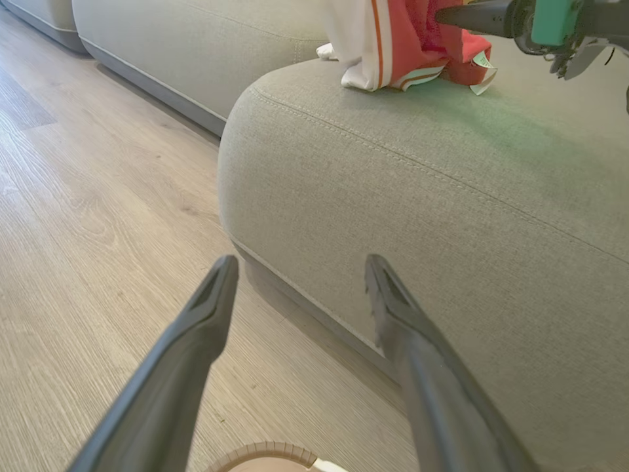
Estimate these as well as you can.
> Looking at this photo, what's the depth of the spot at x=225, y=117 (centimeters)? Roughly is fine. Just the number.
78
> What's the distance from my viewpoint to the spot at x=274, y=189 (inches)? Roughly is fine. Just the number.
15
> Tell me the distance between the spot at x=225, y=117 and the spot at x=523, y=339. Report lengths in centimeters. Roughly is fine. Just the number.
75
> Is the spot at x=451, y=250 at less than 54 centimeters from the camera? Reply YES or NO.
YES.
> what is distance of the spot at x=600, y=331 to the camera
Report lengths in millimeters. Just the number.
239
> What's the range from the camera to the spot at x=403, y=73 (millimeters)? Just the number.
319
